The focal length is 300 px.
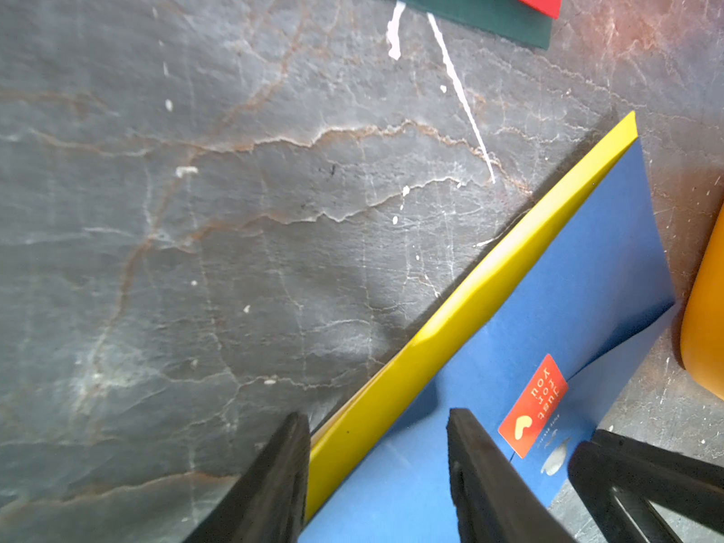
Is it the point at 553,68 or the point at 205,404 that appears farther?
the point at 553,68

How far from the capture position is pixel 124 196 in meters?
0.074

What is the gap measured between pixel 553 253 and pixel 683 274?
0.127 m

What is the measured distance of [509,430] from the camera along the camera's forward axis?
5.29 inches

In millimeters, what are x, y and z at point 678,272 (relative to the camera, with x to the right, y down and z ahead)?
(195, 1, 176)

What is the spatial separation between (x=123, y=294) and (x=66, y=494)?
48mm

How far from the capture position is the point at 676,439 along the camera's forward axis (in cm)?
20.8

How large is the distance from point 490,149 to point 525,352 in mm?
82

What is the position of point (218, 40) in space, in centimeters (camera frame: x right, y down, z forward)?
(-3.5, -5.4, 7.5)

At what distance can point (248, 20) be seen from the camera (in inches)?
3.02

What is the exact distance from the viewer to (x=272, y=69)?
0.264 ft

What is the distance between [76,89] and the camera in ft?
0.222

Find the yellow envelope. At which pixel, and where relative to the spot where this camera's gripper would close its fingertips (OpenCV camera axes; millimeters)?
(462,301), offset (33, -36, 19)

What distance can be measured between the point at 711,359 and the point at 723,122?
0.442 ft

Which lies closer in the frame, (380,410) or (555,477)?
(380,410)

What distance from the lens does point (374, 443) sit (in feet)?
0.358

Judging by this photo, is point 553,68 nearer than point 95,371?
No

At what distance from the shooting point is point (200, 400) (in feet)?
0.287
